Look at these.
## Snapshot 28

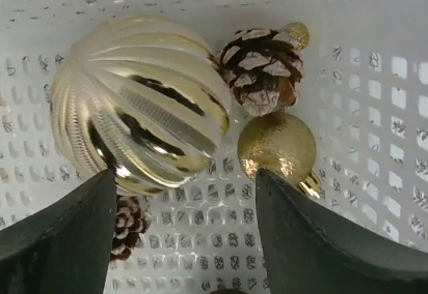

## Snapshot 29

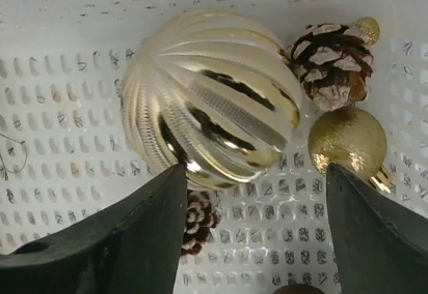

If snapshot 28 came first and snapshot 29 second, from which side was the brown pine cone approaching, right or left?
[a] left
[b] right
a
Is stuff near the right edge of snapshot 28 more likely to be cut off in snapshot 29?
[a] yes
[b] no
a
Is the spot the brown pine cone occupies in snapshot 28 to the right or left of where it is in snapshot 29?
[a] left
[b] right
a
